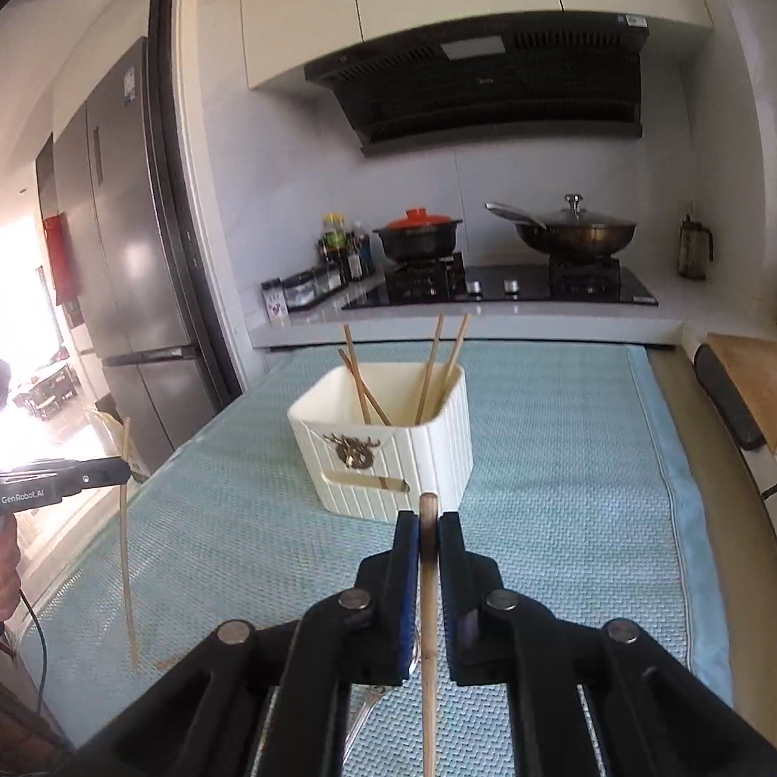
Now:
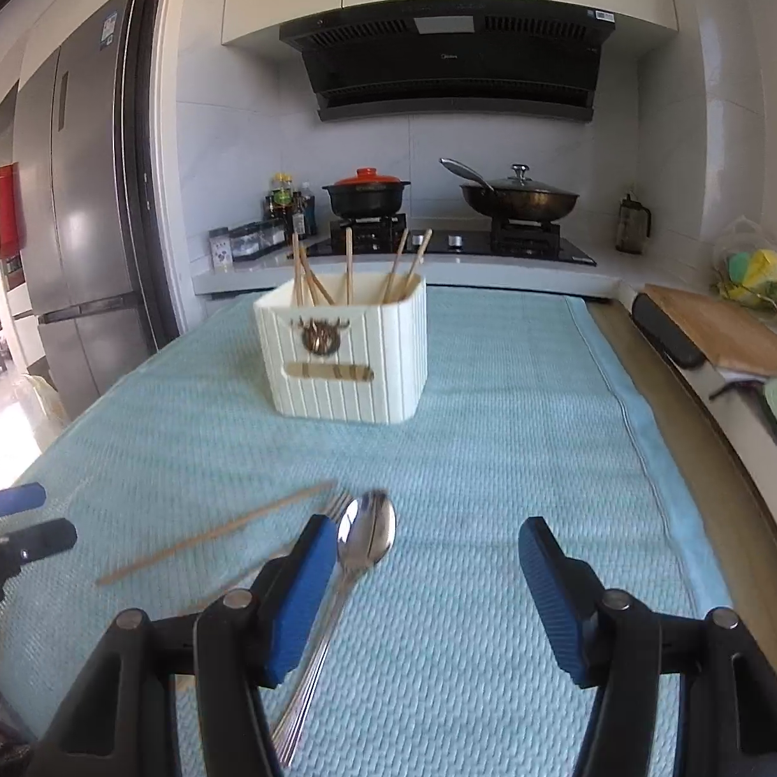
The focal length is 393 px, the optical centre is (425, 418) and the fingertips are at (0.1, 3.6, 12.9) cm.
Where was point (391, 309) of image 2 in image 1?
[421, 430]
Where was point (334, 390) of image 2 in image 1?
[373, 496]
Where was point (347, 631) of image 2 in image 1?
[367, 739]
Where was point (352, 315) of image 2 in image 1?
[382, 436]
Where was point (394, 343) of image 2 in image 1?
[426, 459]
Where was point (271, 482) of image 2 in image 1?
[313, 587]
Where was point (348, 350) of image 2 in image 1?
[382, 465]
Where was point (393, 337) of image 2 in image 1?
[425, 454]
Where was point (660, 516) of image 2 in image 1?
[685, 641]
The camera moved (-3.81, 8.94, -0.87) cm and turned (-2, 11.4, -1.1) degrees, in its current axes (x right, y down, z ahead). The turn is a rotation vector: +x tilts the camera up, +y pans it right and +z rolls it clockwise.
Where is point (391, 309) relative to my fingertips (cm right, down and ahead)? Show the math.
In image 1: (421, 430)
Lens distortion: small
With the camera's turn undone = (421, 430) rotated by (2, -11.4, 1.1) degrees = (341, 416)
Shift in y = 416 - 309 = 107 px
Pixels from centre = 416 - 418 = -2 px
Depth = (focal length · move down - pixels from centre · move ahead) / shift = (393 · 8.94 - (-2) · (-0.87)) / 107 = (3513.42 - 1.74) / 107 = 3511.68 / 107 = 32.8 cm
Right of the camera ≈ -2.9 cm
Down from the camera ≈ -9.4 cm
Offset = (right, down, depth) - fingertips = (-2.9, -9.4, 32.8) - (0.1, 3.6, 12.9) = (-3.0, -13.0, 19.9) cm
Is that point where the fingertips would close? no
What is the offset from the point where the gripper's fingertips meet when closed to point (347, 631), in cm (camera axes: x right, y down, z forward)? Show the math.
In image 1: (367, 739)
Lens distortion: too large to triangulate
Depth ≈ 21.0 cm
Right of the camera ≈ -4.8 cm
Down from the camera ≈ 12.9 cm
Offset = (right, down, depth) - fingertips = (-4.8, 12.9, 21.0) - (0.1, 3.6, 12.9) = (-4.9, 9.3, 8.1) cm
Is that point where the fingertips would close? no
